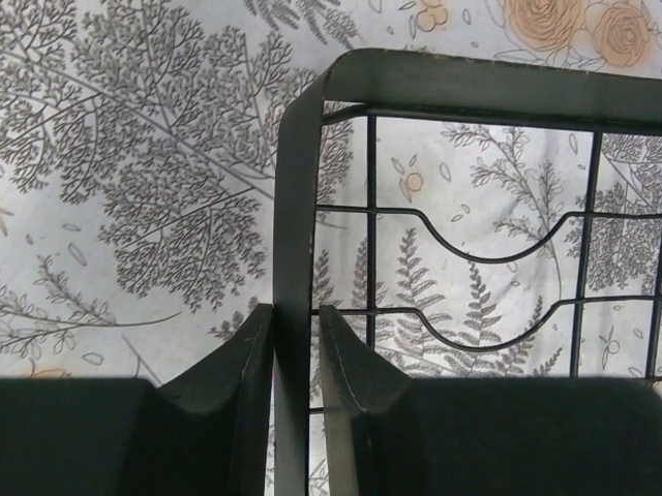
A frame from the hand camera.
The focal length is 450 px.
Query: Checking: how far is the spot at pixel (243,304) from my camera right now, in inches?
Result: 7 in
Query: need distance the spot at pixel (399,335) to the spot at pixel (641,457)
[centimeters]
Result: 16 cm
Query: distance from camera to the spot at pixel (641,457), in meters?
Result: 0.03 m
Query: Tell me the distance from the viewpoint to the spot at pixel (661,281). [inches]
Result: 9 in
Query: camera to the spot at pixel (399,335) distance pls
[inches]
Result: 7 in
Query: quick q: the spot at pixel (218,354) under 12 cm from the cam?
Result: Yes
